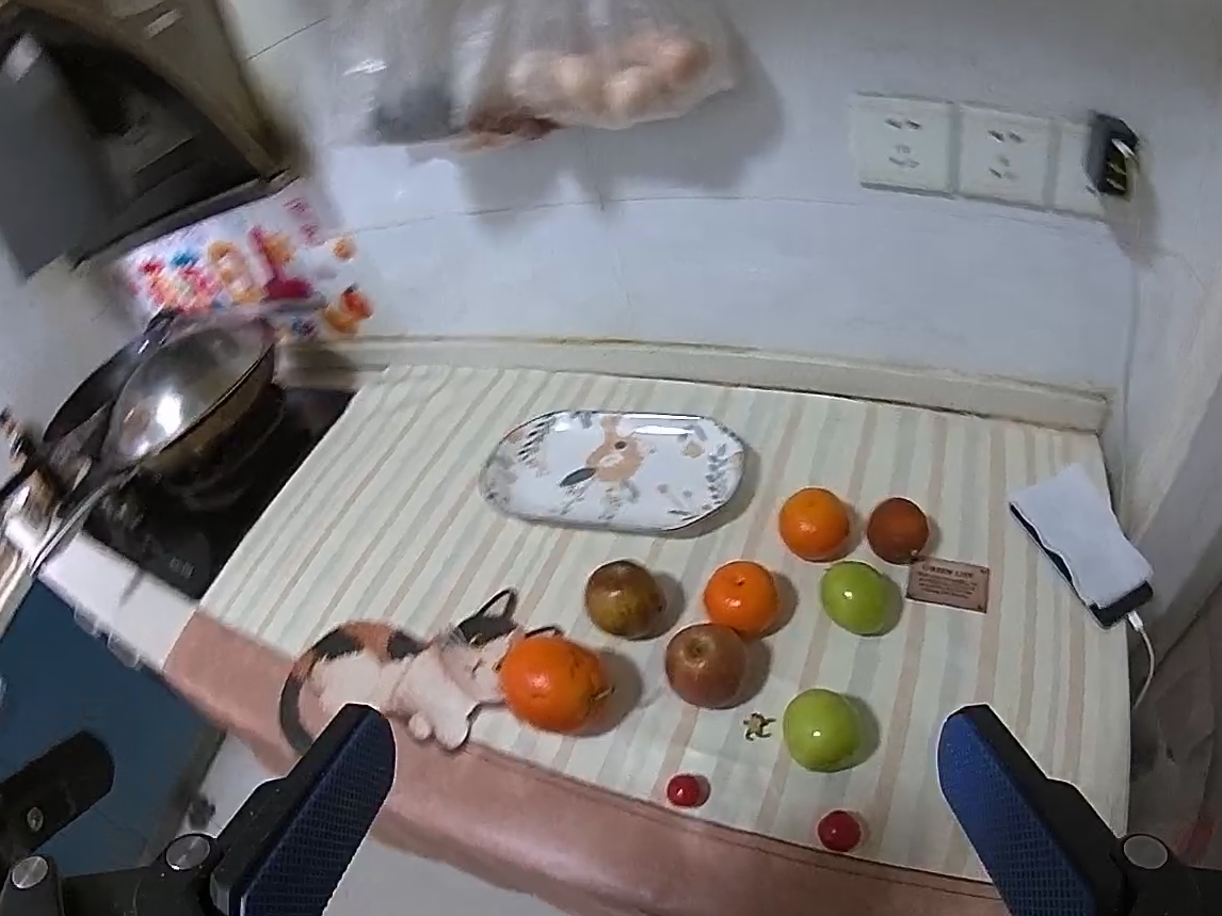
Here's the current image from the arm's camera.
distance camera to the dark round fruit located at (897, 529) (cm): 51.9
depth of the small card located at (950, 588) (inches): 20.5
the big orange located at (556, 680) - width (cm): 8.3
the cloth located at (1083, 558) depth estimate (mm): 492
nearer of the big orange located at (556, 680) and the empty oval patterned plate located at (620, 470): big orange
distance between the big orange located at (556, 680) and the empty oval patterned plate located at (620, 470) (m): 0.268
